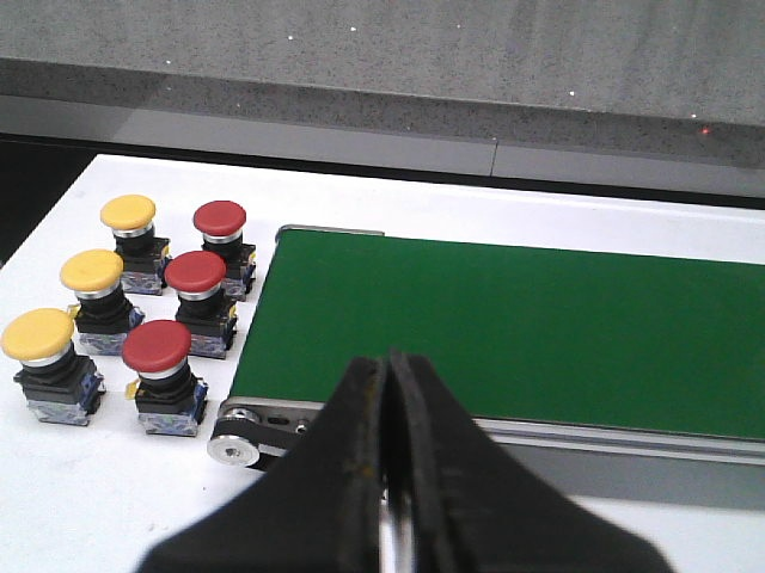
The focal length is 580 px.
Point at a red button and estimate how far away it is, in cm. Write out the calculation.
Location: (155, 346)
Edge pixels: (123, 346), (190, 346)
Size in the image = 190 - 123 = 67 px
Physical size ≈ 3.7 cm
Depth = focal length * physical size / size in the image = 580 * 3.7 / 67 = 32.0 cm
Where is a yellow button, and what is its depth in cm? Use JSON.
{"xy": [41, 333], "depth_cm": 33.9}
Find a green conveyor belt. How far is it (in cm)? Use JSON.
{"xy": [545, 334], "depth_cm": 36.5}
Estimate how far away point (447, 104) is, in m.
0.546
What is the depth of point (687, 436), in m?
0.318
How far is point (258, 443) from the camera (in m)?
0.304
